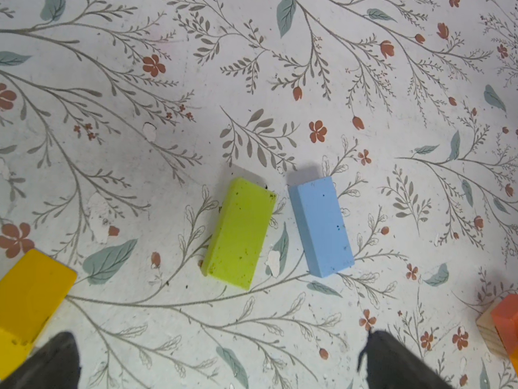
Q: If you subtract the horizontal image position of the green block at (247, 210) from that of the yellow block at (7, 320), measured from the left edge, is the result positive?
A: no
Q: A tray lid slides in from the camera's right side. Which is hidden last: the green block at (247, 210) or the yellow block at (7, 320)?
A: the yellow block
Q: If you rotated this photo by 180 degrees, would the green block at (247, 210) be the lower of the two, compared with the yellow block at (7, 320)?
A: yes
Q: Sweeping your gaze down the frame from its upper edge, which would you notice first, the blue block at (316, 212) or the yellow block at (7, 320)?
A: the blue block
